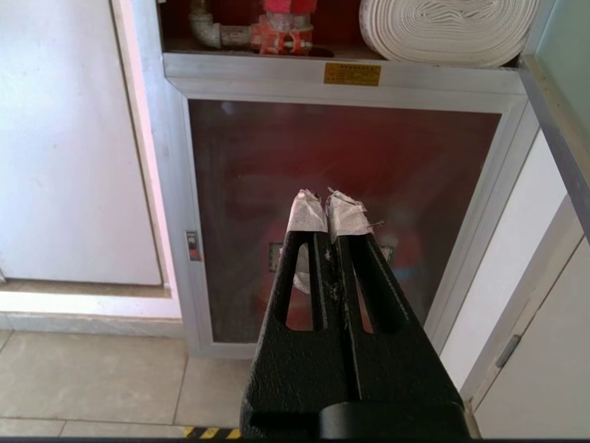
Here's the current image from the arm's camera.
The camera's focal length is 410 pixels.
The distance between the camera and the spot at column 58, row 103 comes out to 94 cm.
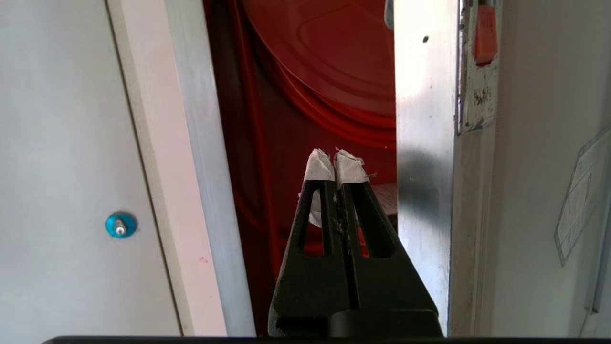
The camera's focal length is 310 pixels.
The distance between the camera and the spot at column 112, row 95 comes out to 51 cm.
